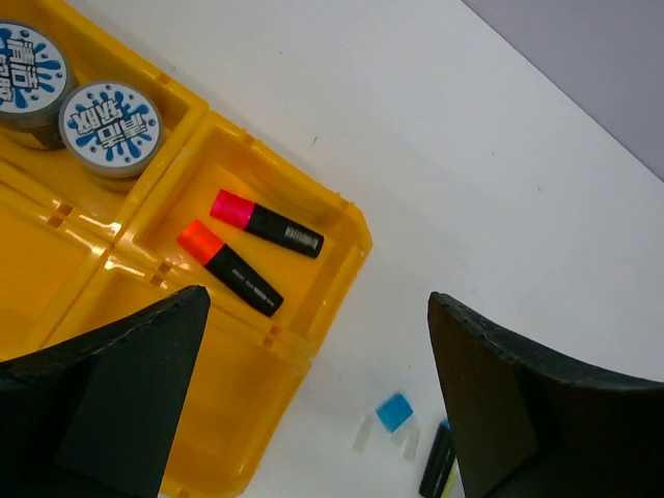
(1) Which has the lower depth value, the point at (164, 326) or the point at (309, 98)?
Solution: The point at (164, 326).
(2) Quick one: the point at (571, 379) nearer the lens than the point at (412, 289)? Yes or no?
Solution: Yes.
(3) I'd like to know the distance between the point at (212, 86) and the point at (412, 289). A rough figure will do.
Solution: Around 11 inches.
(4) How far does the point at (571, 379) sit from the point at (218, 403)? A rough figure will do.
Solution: Around 13 inches.
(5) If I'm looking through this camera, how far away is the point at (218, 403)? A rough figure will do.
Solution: Around 14 inches.
